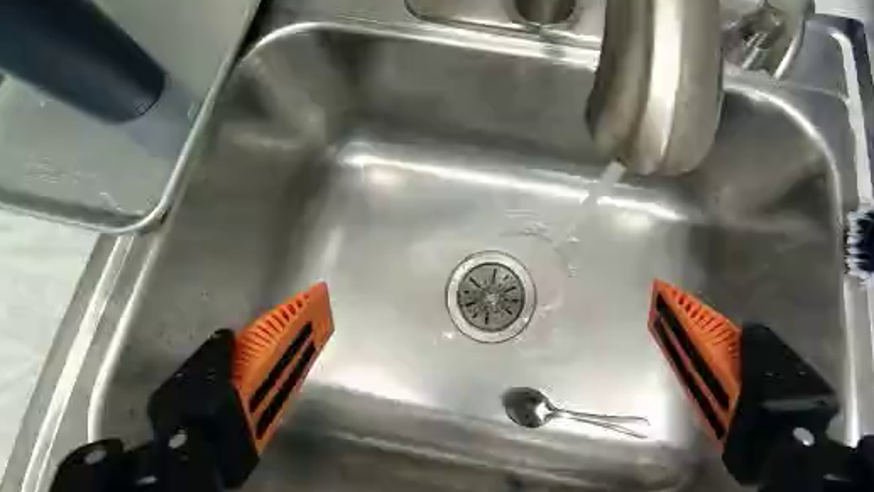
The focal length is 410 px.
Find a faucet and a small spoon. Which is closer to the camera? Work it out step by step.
Faucet: pixel (661, 31), depth ~ 14.4 cm
Small spoon: pixel (573, 413), depth ~ 46.7 cm
Depths: 14.4 < 46.7
Closer: faucet
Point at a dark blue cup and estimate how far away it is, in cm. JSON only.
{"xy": [38, 5], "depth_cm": 24.1}
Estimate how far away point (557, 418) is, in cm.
46.6
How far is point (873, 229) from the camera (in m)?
0.303
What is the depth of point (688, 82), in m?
0.145
